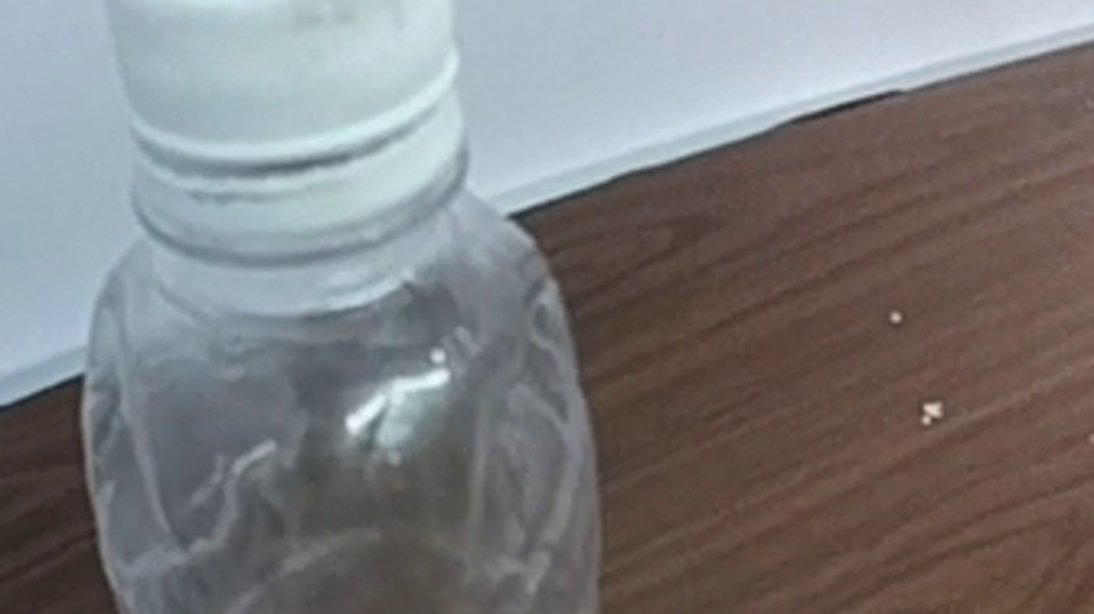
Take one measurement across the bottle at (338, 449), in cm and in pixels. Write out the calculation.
Physical size ≈ 5.9 cm
Edges: (94, 488), (587, 410)
Size in pixels = √((587 - 94)² + (488 - 410)²) = 499 px
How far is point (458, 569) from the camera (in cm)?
11.5
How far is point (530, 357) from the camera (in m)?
0.121
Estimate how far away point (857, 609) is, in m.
0.284
